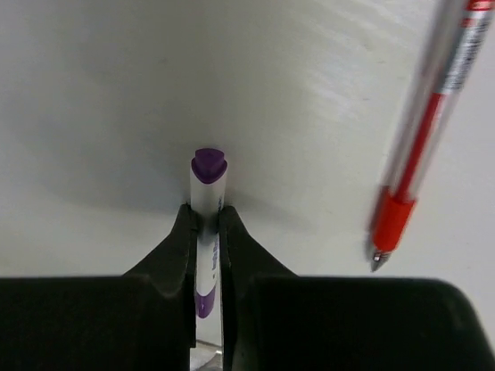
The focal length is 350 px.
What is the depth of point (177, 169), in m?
0.137
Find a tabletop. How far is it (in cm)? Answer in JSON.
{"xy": [59, 51], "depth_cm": 10.6}
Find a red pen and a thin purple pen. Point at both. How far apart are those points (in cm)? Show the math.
Red pen: pixel (432, 112), depth ≈ 10.5 cm
Thin purple pen: pixel (207, 179), depth ≈ 12.8 cm
Gap in the image plane ≈ 7.2 cm
Depth gap = 12.8 - 10.5 = 2.3 cm
Straight-line distance = sqrt(gap in the image plane^2 + depth gap^2) = sqrt(7.2^2 + 2.3^2) = 7.6 cm
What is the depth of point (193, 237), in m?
0.114
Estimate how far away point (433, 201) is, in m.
0.136
